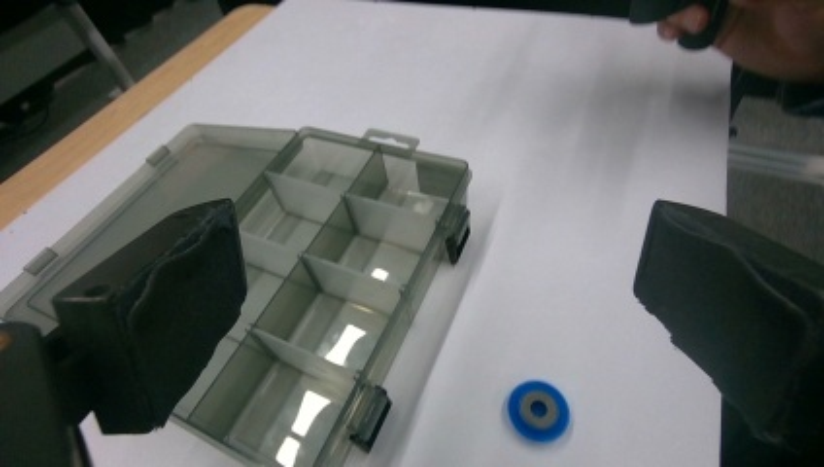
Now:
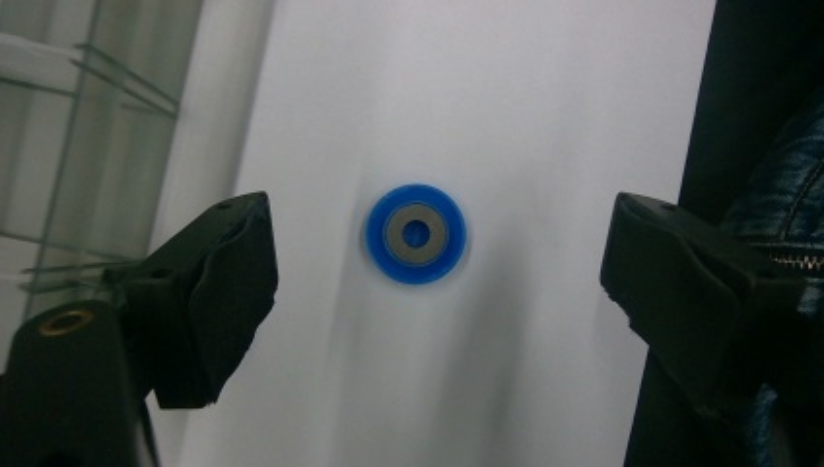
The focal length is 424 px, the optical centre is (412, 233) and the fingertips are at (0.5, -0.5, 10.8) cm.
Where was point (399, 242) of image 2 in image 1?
[528, 411]
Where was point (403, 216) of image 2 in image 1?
[532, 396]
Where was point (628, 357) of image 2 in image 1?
out of view
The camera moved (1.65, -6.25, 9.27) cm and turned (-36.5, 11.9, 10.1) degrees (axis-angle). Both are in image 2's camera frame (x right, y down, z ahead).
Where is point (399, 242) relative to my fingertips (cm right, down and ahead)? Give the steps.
In image 1: (528, 411)
Lens distortion: small
With the camera's turn undone = (528, 411) rotated by (36.5, -11.9, -10.1) degrees = (436, 115)
Disparity in y = 115 - 242 = -127 px
Pixels from centre = 115 - 233 = -118 px
Depth = (focal length × move down - pixels from centre × move ahead) / disparity = (424 × (-6.25) - (-118) × 9.27) / (-127) = (-2650 - (-1093.86)) / (-127) = -1556.14 / (-127) = 12.3 cm
Right of the camera = (x - centre x) × depth / focal length = (399 - 412) × 12.3 / 424 = -0.4 cm
Down from the camera = (y - centre y) × depth / focal length = (242 - 233) × 12.3 / 424 = 0.3 cm
Offset = (right, down, depth) - fingertips = (-0.4, 0.3, 12.3) - (0.5, -0.5, 10.8) = (-0.9, 0.8, 1.5) cm
Would the fingertips close on that exact spot? maybe
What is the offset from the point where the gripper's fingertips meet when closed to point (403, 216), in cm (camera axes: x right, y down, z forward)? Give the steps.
In image 1: (532, 396)
Lens distortion: small
With the camera's turn undone = (532, 396) rotated by (36.5, -11.9, -10.1) degrees = (438, 101)
Disparity in y = 101 - 216 = -115 px
Pixels from centre = 101 - 233 = -132 px
Depth = (focal length × move down - pixels from centre × move ahead) / disparity = (424 × (-6.25) - (-132) × 9.27) / (-115) = (-2650 - (-1223.64)) / (-115) = -1426.36 / (-115) = 12.4 cm
Right of the camera = (x - centre x) × depth / focal length = (403 - 412) × 12.4 / 424 = -0.3 cm
Down from the camera = (y - centre y) × depth / focal length = (216 - 233) × 12.4 / 424 = -0.5 cm
Offset = (right, down, depth) - fingertips = (-0.3, -0.5, 12.4) - (0.5, -0.5, 10.8) = (-0.8, 0.0, 1.6) cm
Would the fingertips close on that exact spot? no
